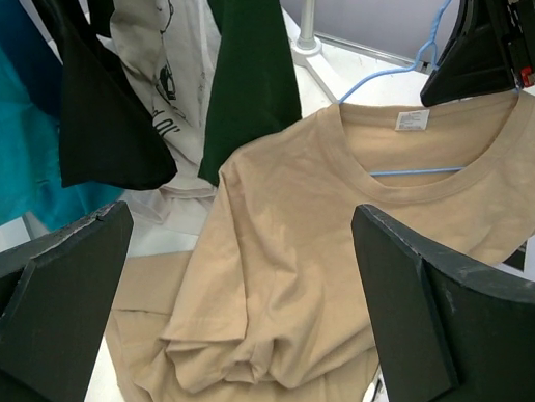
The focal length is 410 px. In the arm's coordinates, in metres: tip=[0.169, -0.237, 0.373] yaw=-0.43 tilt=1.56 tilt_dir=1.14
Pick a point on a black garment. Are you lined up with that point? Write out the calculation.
Black garment: at (111, 145)
Where the gripper would land if it went straight down: (248, 393)
Error right in the image ≈ -0.125 m
Error up in the image ≈ 0.165 m
Image right, in the arm's axes = (cos(yaw), sin(yaw)) = (cos(-0.43), sin(-0.43)) = (0.909, -0.417)
Image up, in the arm's axes = (-sin(yaw), cos(yaw)) = (0.417, 0.909)
Move = error right × image right + error up × image up = -0.125 × (0.909, -0.417) + 0.165 × (0.417, 0.909) = (-0.045, 0.202) m
New position = tip + move = (0.169, -0.237) + (-0.045, 0.202) = (0.124, -0.035) m
Length of the move = √((-0.045)² + 0.202²) = 0.207 m
Lined up (within 0.02 m)? 0.207 ≥ 0.02, so no
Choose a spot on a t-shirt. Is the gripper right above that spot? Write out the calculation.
T-shirt: at (270, 307)
Where the gripper would land if it went straight down: (248, 393)
Error right in the image ≈ 0.024 m
Error up in the image ≈ 0.076 m
Image right, in the arm's axes = (cos(yaw), sin(yaw)) = (cos(-0.43), sin(-0.43)) = (0.909, -0.417)
Image up, in the arm's axes = (-sin(yaw), cos(yaw)) = (0.417, 0.909)
Move = error right × image right + error up × image up = 0.024 × (0.909, -0.417) + 0.076 × (0.417, 0.909) = (0.054, 0.059) m
New position = tip + move = (0.169, -0.237) + (0.054, 0.059) = (0.223, -0.178) m
Length of the move = √(0.054² + 0.059²) = 0.080 m
Lined up (within 0.02 m)? 0.080 ≥ 0.02, so no
